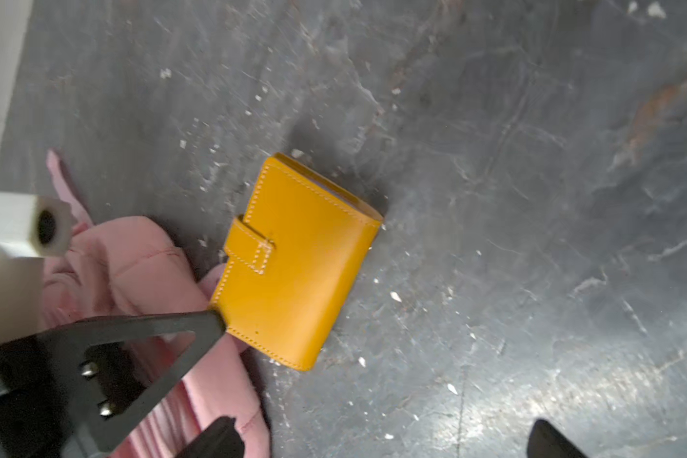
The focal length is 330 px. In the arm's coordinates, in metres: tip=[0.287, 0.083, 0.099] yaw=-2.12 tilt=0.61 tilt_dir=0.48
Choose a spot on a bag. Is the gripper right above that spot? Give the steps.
Bag: pixel (138, 267)
Spot straight below the gripper: (469, 321)
Offset right in the picture ~ -0.238 m
Offset up in the picture ~ 0.010 m
Picture right, in the arm's axes = (cos(yaw), sin(yaw)) = (cos(-2.12), sin(-2.12)) = (-0.522, -0.853)
Picture up, in the arm's axes = (-sin(yaw), cos(yaw)) = (0.853, -0.522)
Move = offset right * picture right + offset up * picture up = -0.238 * (-0.522, -0.853) + 0.010 * (0.853, -0.522) = (0.133, 0.198) m
Goal = tip + move = (0.287, 0.083) + (0.133, 0.198) = (0.420, 0.281) m
Distance to move = sqrt(0.133**2 + 0.198**2) = 0.239 m
Lined up (within 0.02 m)? 0.239 >= 0.02, so no
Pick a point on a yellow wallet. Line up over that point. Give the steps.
Yellow wallet: pixel (295, 262)
Spot straight below the gripper: (469, 321)
Offset right in the picture ~ -0.091 m
Offset up in the picture ~ 0.026 m
Picture right, in the arm's axes = (cos(yaw), sin(yaw)) = (cos(-2.12), sin(-2.12)) = (-0.522, -0.853)
Picture up, in the arm's axes = (-sin(yaw), cos(yaw)) = (0.853, -0.522)
Move = offset right * picture right + offset up * picture up = -0.091 * (-0.522, -0.853) + 0.026 * (0.853, -0.522) = (0.070, 0.064) m
Goal = tip + move = (0.287, 0.083) + (0.070, 0.064) = (0.357, 0.147) m
Distance to move = sqrt(0.070**2 + 0.064**2) = 0.095 m
Lined up before moving (within 0.02 m)? 0.095 >= 0.02, so no
